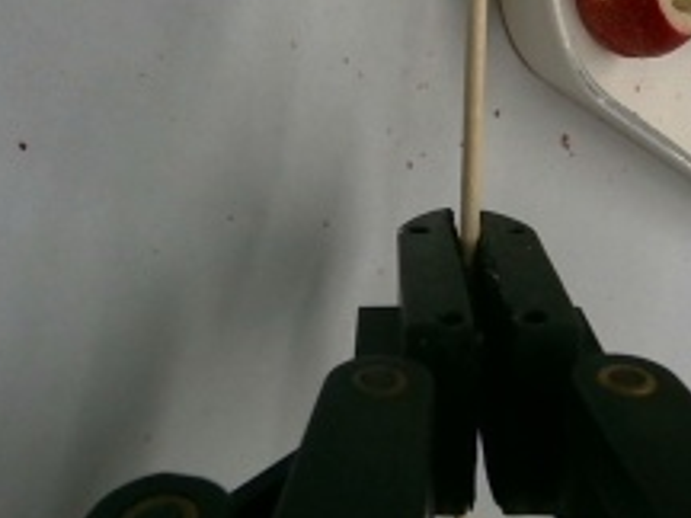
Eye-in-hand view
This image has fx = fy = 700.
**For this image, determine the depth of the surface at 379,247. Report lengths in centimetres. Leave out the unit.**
13

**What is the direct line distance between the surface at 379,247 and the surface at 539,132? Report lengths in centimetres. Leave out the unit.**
5

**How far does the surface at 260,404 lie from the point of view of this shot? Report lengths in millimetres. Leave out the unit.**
118

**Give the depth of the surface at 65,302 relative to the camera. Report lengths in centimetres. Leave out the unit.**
10

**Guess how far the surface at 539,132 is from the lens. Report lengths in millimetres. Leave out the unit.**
152

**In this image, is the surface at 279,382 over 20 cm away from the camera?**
no

